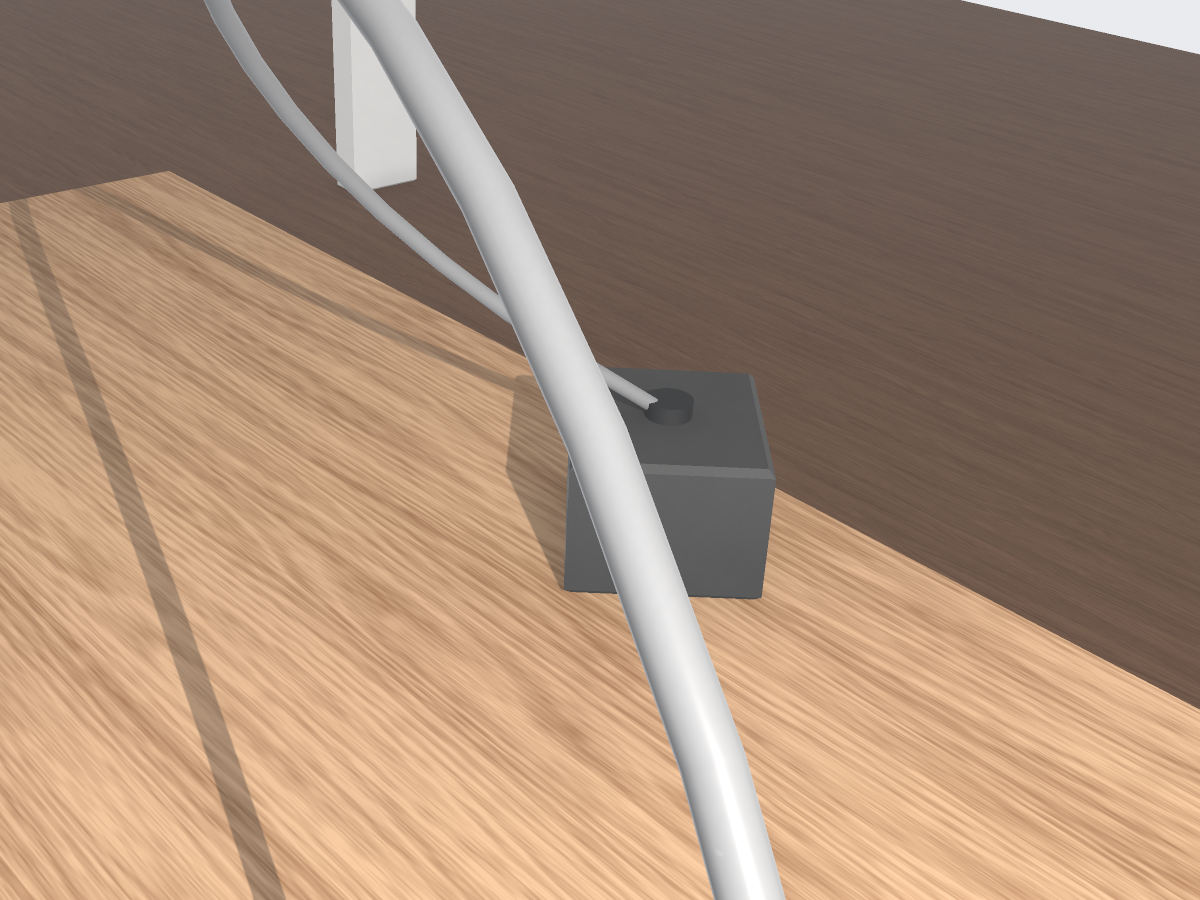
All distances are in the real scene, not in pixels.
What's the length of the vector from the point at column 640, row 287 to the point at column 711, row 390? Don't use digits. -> two hundred eighteen centimetres
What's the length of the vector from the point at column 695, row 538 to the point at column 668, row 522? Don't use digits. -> one centimetre
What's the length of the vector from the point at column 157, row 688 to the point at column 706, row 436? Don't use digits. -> sixteen centimetres
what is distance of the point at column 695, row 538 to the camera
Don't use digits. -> forty-one centimetres
